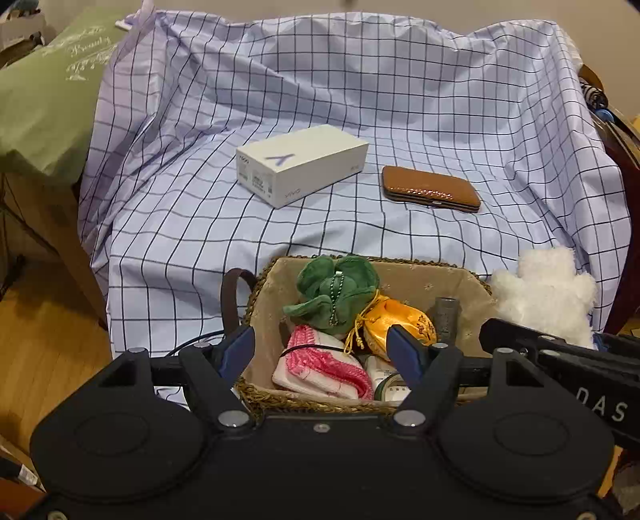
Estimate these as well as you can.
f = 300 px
depth of the spot at (x=354, y=343)
Give it in inches. Just the number. -> 10.3
Tell me how far into the scene the spot at (x=513, y=62) sits, measured from the camera. Give it in inches. Just the number. -> 17.3
The spot at (x=285, y=366) further away than the spot at (x=211, y=95)? (Y/N) -> N
Measure how far the spot at (x=211, y=95) and the spot at (x=229, y=410) are from each other. Give it in inches. Just the number. -> 25.1
I'd like the distance from the camera to the spot at (x=506, y=203). Give it in inches. Just the number. -> 16.6
Does the spot at (x=229, y=410) lie beyond 5.8 inches of the camera? (Y/N) -> N
